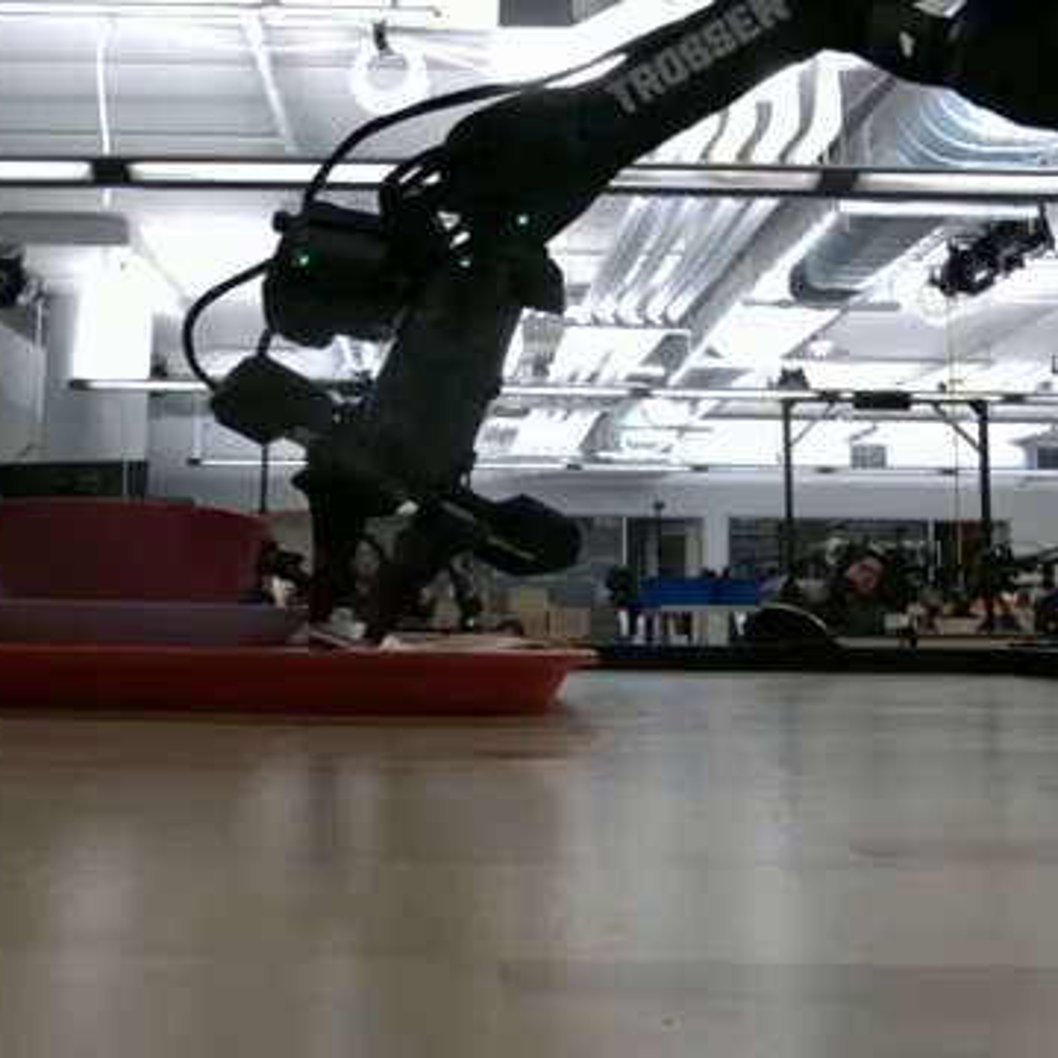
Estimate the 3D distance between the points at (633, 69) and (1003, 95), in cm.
17.5
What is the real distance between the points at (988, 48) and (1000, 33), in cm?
1.4
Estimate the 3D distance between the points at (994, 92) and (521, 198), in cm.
23.0
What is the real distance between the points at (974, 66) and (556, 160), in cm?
20.1
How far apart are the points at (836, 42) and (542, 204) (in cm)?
16.4
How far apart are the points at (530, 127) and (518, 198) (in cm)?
3.6
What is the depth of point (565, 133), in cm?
46.3
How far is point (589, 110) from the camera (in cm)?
47.1
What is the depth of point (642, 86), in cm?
46.7
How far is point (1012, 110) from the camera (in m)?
0.460
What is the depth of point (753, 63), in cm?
46.0
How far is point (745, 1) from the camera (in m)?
0.458
